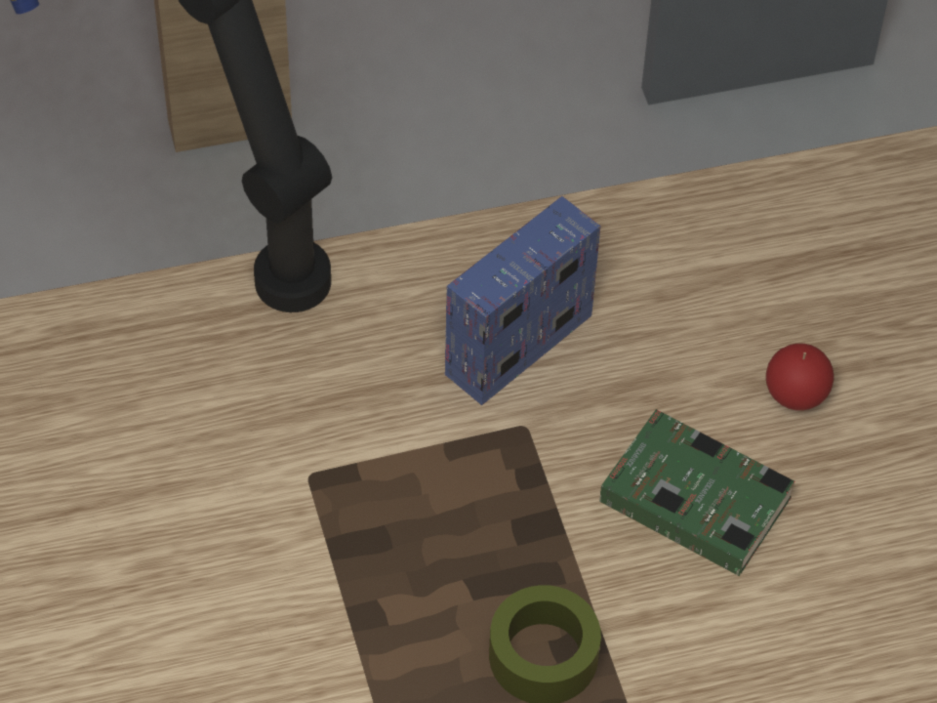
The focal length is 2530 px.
Query: how far is the box at pixel (520, 300) from the surface at (819, 389) in real life
[m]
Result: 0.35 meters
Query: How long would a straight line from the surface at (211, 310) to the book at pixel (697, 492) be? [m]
Result: 0.60 meters
Query: How far back from the lens is the book at pixel (697, 492)? [m]
Result: 2.71 meters
Query: More than 5.8 meters between the camera and the box at pixel (520, 300)?
Result: No
Query: Nearer to camera: the surface at (283, 69), or the surface at (819, 389)?
Result: The surface at (819, 389)
Query: Between the surface at (226, 175) and the surface at (211, 310), what's closest to the camera?
Result: The surface at (211, 310)
